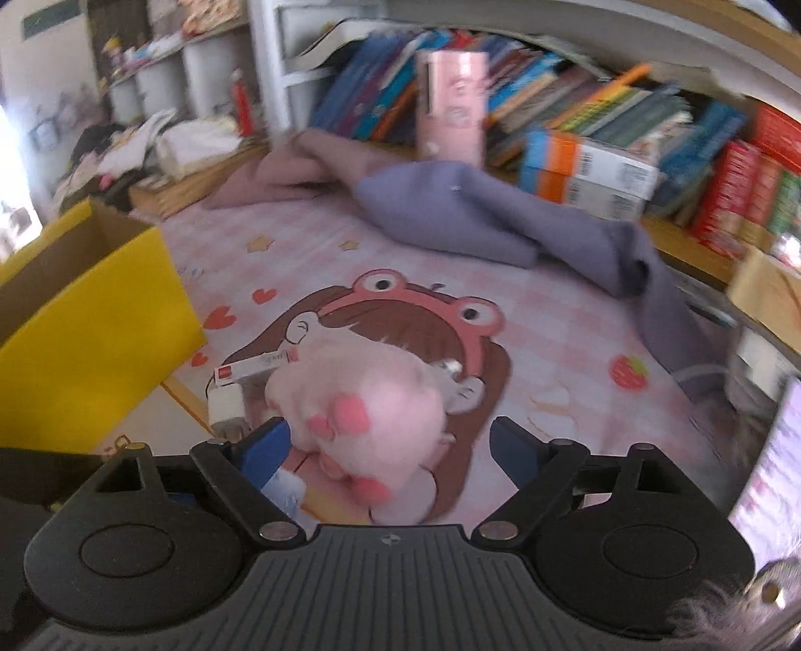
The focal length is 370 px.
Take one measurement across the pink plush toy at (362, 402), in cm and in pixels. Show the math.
Actual span ≈ 7.1 cm
Edge pixels: (319, 452), (407, 351)
Span in the image = √((407 - 319)² + (452 - 351)²) = 134 px
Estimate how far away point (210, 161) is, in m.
0.500
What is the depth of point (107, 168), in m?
0.630
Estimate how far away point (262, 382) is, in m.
0.243
